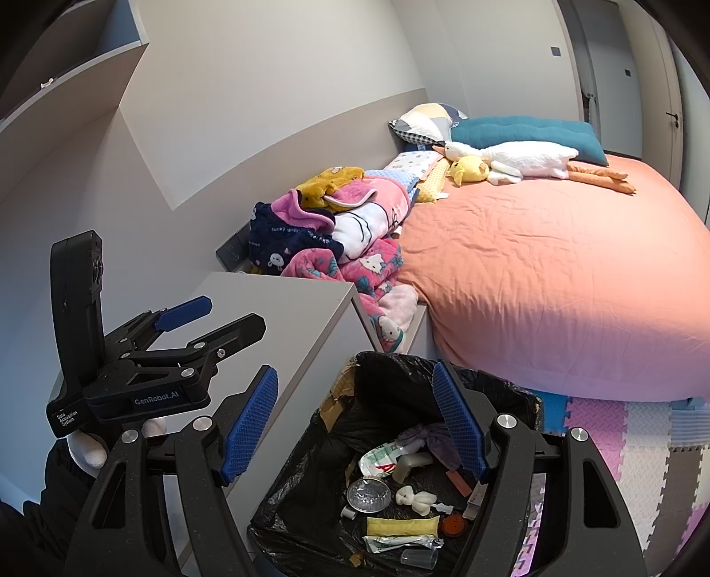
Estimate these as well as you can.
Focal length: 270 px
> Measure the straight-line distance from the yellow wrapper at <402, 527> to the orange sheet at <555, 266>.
About 32.0in apart.
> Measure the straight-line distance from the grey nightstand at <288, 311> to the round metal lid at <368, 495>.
About 15.2in apart.
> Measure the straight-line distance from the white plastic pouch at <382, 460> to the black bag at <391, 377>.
About 7.2in apart.
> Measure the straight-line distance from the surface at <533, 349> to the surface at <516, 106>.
About 95.2in apart.
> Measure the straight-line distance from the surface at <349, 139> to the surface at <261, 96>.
About 22.1in apart.
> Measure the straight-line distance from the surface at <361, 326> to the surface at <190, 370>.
About 15.6in apart.
